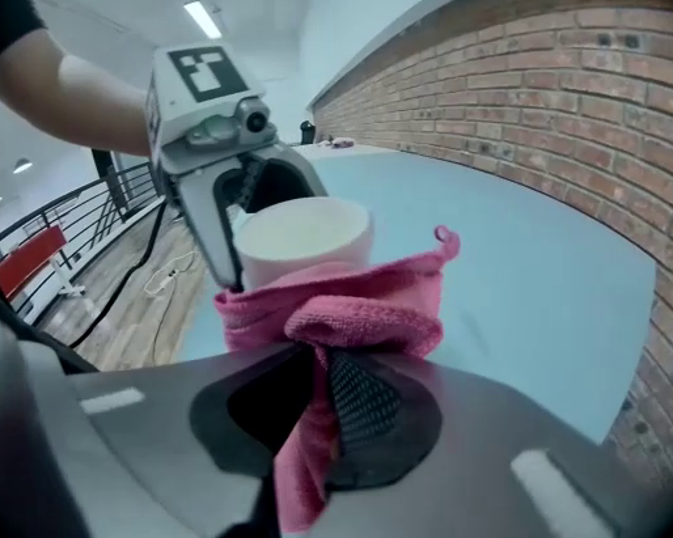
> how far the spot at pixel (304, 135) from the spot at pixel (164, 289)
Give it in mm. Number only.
2989
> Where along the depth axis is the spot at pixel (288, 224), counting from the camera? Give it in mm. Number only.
107
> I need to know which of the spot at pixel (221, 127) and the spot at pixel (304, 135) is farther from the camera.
spot at pixel (304, 135)
